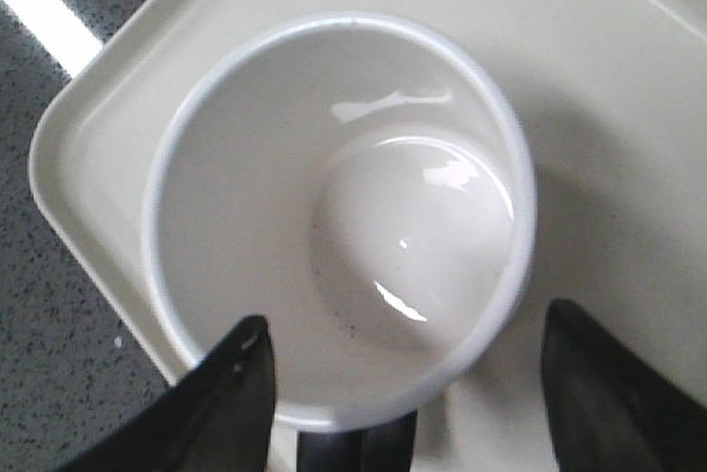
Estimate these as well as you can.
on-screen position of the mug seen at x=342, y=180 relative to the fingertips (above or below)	above
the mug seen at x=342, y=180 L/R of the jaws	left
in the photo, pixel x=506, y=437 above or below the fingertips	below
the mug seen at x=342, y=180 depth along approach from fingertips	0.11 metres
